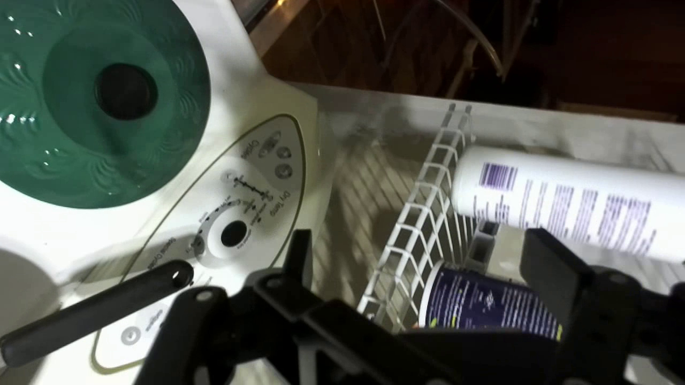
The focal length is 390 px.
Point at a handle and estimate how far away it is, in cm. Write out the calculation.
Location: (67, 325)
Edges: (87, 298), (101, 328)
Size in the image = sqrt((101 - 87)^2 + (328 - 298)^2) = 33 px
Actual size ≈ 2.6 cm
Depth = focal length * actual size / size in the image = 390 * 2.6 / 33 = 30.7 cm
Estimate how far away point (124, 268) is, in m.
0.428
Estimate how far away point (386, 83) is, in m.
2.544
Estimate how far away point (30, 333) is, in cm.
28.2
